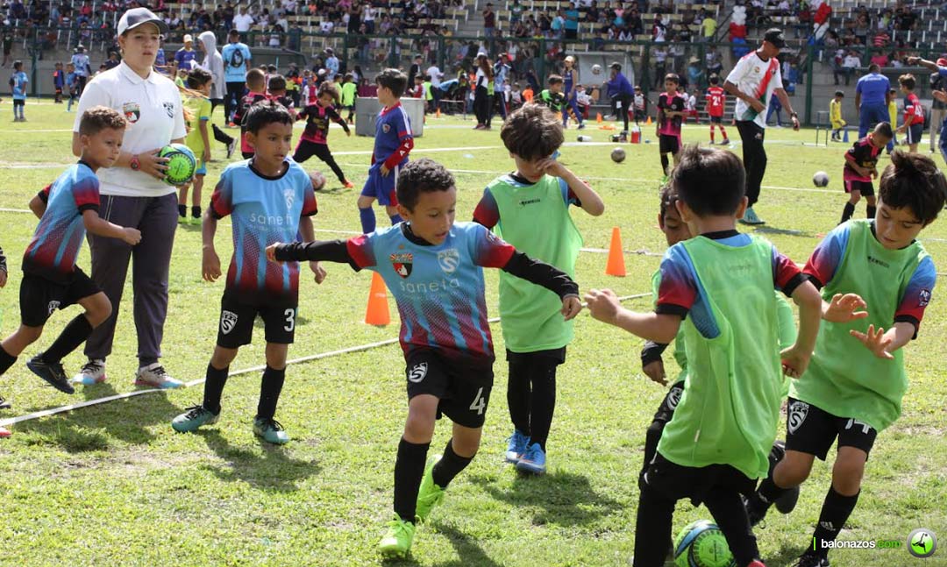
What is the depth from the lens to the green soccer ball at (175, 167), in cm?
709.8
